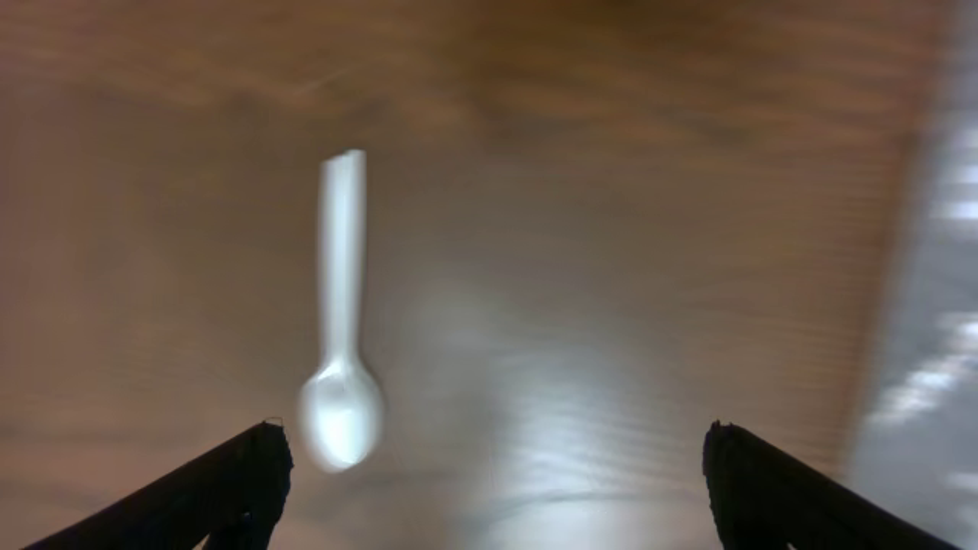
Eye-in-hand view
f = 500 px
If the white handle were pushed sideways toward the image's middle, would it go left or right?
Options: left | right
right
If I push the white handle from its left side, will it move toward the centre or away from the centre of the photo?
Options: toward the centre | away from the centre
toward the centre
